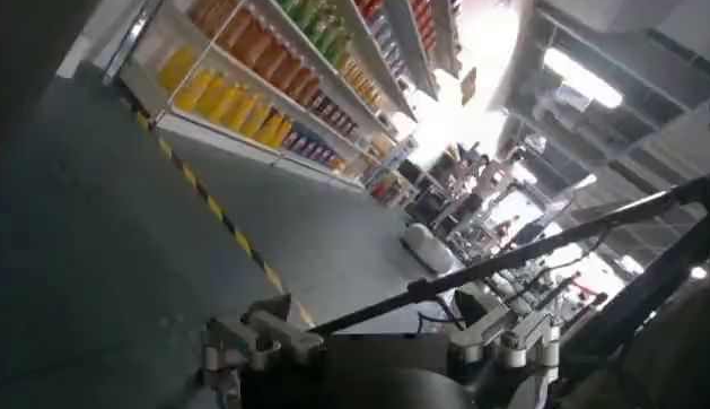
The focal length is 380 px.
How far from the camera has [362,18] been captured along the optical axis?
2.046 metres

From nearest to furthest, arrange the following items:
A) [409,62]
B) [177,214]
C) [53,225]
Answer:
[53,225], [177,214], [409,62]

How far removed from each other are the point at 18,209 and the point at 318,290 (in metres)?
1.041

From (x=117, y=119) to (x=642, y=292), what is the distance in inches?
66.25

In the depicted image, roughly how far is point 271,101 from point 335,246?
3.087 ft

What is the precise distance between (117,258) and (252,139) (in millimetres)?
1429

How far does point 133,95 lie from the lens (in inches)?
62.74

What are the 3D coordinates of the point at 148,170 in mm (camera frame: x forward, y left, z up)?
(1319, 727, 121)

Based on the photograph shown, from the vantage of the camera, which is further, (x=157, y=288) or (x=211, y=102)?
(x=211, y=102)

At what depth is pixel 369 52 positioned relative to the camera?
242.8 centimetres

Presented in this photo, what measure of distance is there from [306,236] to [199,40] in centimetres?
104.8

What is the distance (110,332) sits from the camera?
0.707 meters

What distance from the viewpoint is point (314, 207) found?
265.9 cm

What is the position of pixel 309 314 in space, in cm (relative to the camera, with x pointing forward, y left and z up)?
(135.9, 16.5, -40.1)

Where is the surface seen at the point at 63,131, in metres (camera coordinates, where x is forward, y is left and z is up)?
(1.109, 0.864, 0.215)

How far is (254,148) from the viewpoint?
91.03 inches

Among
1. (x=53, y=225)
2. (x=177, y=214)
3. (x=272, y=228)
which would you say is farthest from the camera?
(x=272, y=228)

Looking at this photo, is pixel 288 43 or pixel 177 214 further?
pixel 288 43

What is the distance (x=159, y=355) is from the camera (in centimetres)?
75.5

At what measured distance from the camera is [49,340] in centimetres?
61.4

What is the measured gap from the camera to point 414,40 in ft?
8.787

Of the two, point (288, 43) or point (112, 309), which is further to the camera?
point (288, 43)

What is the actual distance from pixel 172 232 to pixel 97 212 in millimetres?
219
